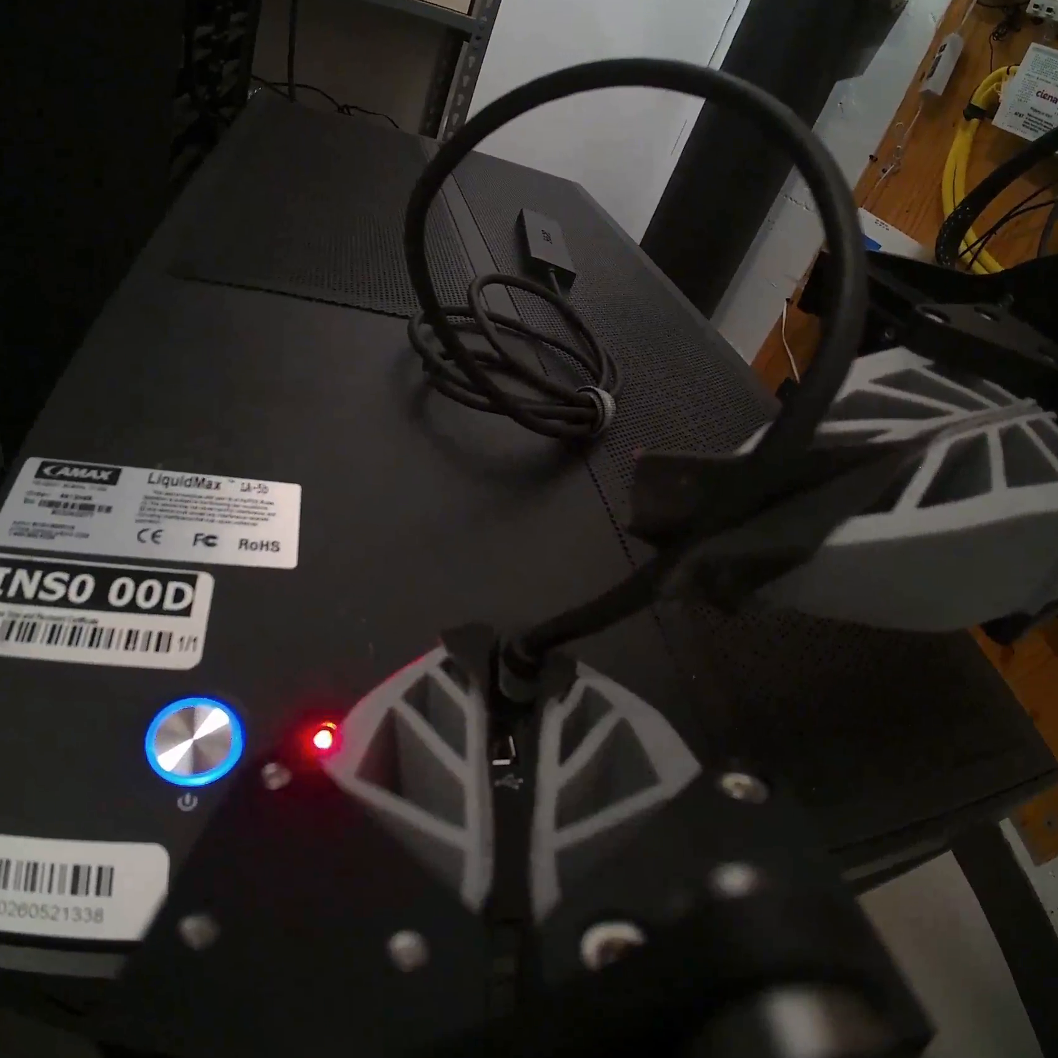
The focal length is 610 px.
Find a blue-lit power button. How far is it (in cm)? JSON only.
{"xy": [193, 736], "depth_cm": 10.8}
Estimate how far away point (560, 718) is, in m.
0.092
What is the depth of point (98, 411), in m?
0.160
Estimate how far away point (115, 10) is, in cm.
26.7
